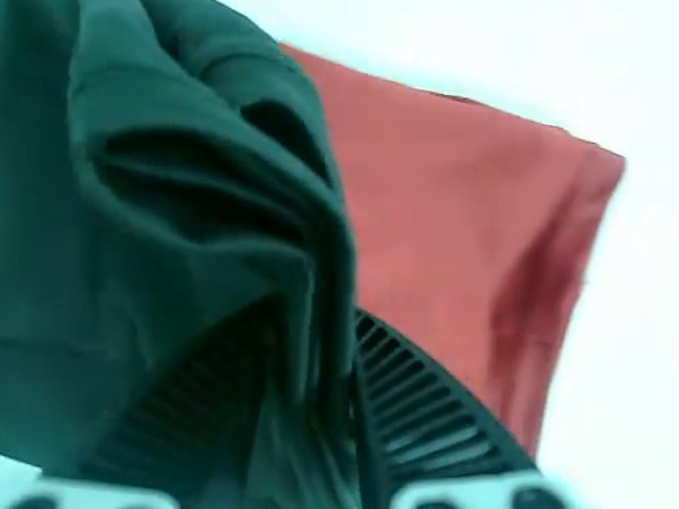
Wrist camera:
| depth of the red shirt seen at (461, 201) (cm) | 24 |
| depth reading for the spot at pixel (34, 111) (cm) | 19 |
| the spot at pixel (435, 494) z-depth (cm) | 8 |
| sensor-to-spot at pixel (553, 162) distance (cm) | 25 |
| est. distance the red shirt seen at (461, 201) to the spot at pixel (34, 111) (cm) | 15 |
